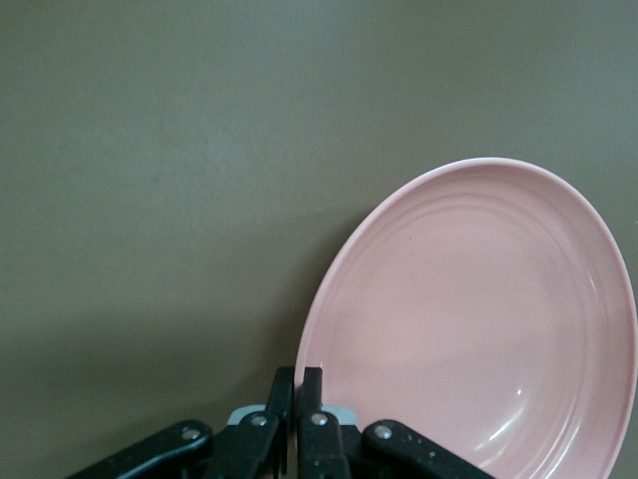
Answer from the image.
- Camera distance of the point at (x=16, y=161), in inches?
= 5.8
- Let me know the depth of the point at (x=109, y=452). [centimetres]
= 15.4
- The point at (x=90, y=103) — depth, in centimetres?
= 15.6
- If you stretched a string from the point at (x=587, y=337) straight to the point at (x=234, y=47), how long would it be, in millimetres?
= 230
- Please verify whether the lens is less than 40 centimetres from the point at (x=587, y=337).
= Yes.
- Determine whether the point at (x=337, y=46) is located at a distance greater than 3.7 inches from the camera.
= Yes.
